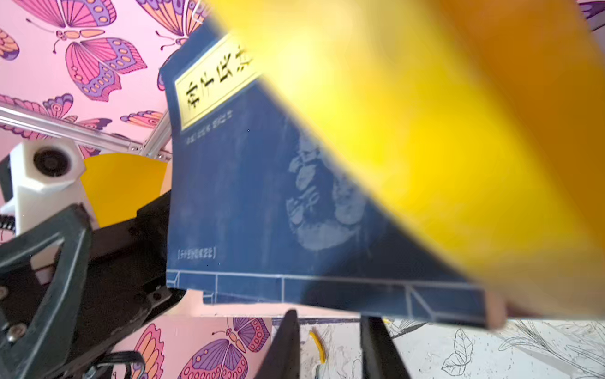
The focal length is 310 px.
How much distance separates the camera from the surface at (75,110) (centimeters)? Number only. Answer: 73.0
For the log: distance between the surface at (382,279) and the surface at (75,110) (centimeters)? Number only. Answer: 85.1
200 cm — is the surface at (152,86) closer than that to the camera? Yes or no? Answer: yes
